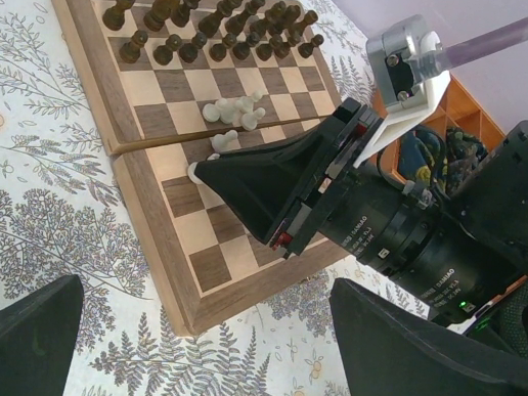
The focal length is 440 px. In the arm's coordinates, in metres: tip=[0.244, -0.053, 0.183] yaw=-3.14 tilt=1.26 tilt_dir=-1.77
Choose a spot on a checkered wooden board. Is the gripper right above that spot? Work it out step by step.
Checkered wooden board: at (147, 95)
Going straight down, the gripper lands at: (66, 334)
Gap right in the image ≈ 0.035 m
Gap up in the image ≈ 0.186 m
Image right, in the arm's axes = (cos(yaw), sin(yaw)) = (cos(-3.14), sin(-3.14)) = (-1.000, -0.002)
Image up, in the arm's axes = (-sin(yaw), cos(yaw)) = (0.002, -1.000)
Move = gap right × image right + gap up × image up = 0.035 × (-1.000, -0.002) + 0.186 × (0.002, -1.000) = (-0.035, -0.186) m
Target = tip + move = (0.244, -0.053) + (-0.035, -0.186) = (0.209, -0.239) m
Length of the move = √((-0.035)² + (-0.186)²) = 0.189 m
Lined up (within 0.02 m)? 0.189 ≥ 0.02, so no
